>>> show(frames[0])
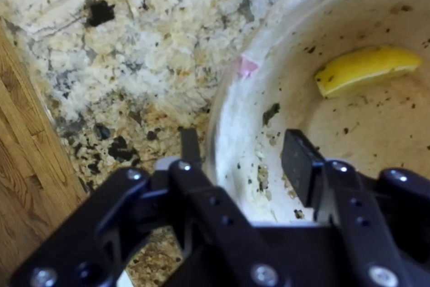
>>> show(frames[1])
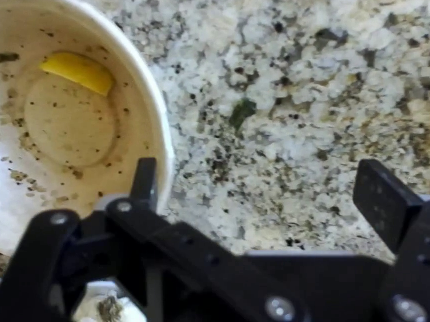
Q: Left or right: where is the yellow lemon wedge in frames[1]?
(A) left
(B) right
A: A
